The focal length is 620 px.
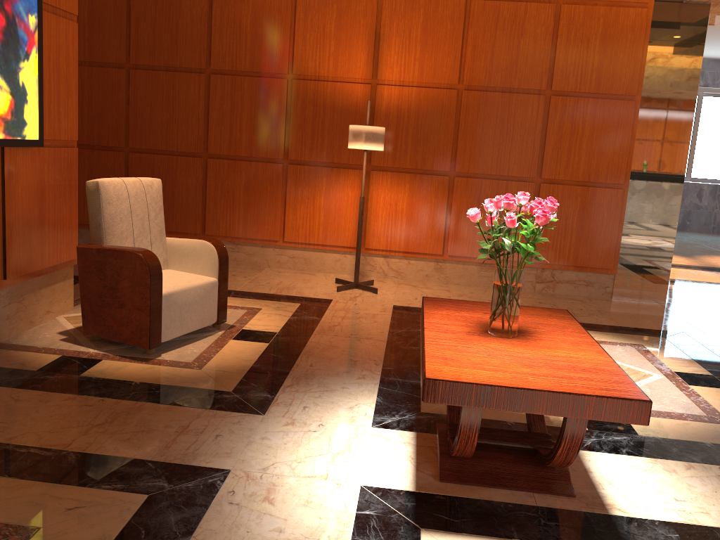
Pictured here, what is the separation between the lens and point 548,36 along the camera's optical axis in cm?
562

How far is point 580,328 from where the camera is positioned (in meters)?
2.77

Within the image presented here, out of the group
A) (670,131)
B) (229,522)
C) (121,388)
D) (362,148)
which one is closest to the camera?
(229,522)

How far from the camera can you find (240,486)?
7.51 feet

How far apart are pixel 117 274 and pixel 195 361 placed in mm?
666

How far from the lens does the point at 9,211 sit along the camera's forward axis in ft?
11.6

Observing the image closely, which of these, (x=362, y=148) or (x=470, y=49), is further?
(x=470, y=49)

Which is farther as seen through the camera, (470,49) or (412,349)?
(470,49)

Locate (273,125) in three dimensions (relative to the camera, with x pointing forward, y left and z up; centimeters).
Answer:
(598, 83, 115)

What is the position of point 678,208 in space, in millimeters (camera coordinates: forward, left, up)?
(5768, -2952, 339)

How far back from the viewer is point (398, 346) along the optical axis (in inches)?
159

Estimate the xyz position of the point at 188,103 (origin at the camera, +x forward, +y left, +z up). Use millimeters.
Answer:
(6025, 1662, 1367)

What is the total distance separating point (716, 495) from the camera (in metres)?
2.47

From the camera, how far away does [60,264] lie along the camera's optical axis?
13.5 ft

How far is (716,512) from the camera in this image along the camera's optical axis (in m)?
2.35

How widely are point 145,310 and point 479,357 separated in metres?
2.04

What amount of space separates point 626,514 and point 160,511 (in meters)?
1.66

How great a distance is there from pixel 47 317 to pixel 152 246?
0.83m

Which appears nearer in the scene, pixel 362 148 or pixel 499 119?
pixel 362 148

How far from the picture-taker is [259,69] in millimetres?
5912

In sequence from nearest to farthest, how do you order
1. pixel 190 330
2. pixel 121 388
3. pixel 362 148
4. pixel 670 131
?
pixel 121 388 → pixel 190 330 → pixel 362 148 → pixel 670 131

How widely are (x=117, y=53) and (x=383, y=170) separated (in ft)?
9.24

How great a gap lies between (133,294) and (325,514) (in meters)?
1.90
